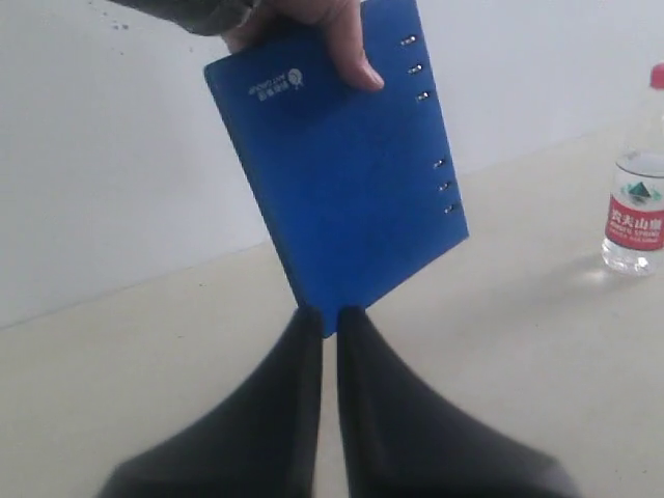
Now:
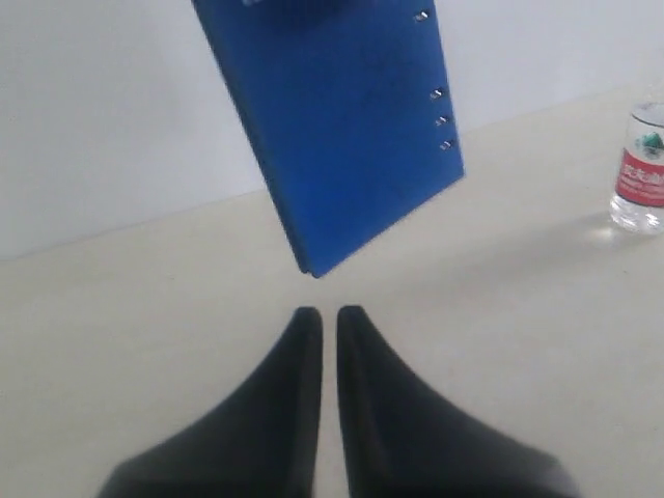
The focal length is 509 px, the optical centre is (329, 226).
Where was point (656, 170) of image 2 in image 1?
[643, 216]
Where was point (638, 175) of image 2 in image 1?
[626, 221]
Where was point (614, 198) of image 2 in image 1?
[605, 242]
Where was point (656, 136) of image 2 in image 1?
[640, 185]
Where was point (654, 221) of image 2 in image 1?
[643, 263]
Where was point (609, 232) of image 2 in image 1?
[602, 275]
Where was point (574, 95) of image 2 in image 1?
[565, 137]
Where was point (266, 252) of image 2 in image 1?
[274, 303]
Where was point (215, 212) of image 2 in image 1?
[224, 263]
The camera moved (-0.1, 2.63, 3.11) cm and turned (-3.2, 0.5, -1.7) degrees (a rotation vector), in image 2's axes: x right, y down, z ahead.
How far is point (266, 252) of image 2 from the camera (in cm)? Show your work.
Match in image 1: (274, 303)
Lens distortion: small
Without the rotation = (274, 303) rotated by (3.2, -0.5, 1.7) degrees = (268, 272)
Parallax in y = 272 − 252 = 20 px
Pixels from centre = 272 − 226 = 46 px
Depth = (focal length × move down − pixels from centre × move ahead) ÷ parallax = (509 × 2.63 − 46 × 3.11) ÷ 20 = (1338.67 − 143.06) ÷ 20 = 1195.61 ÷ 20 = 59.8 cm
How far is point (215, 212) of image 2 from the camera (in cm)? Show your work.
Match in image 1: (224, 263)
Lens distortion: small
Without the rotation = (224, 263) rotated by (3.2, -0.5, 1.7) degrees = (219, 231)
Parallax in y = 231 − 212 = 19 px
Pixels from centre = 231 − 226 = 5 px
Depth = (focal length × move down − pixels from centre × move ahead) ÷ parallax = (509 × 2.63 − 5 × 3.11) ÷ 19 = (1338.67 − 15.55) ÷ 19 = 1323.12 ÷ 19 = 69.6 cm
